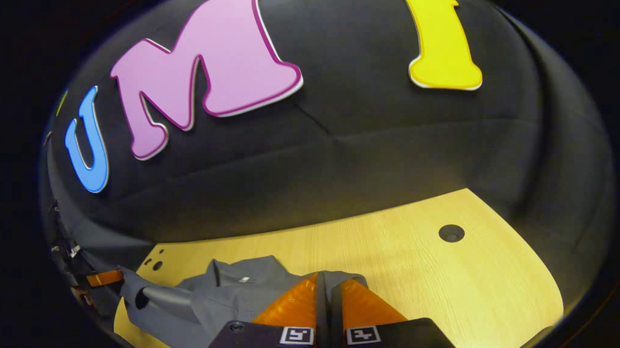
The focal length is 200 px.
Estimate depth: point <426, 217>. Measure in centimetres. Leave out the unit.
34.7

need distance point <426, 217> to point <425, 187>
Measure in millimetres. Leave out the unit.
78

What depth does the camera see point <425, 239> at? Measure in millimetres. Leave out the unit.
296

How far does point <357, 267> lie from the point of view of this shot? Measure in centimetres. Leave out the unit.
29.2

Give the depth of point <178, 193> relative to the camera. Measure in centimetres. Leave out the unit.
35.7

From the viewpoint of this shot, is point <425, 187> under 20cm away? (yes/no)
no

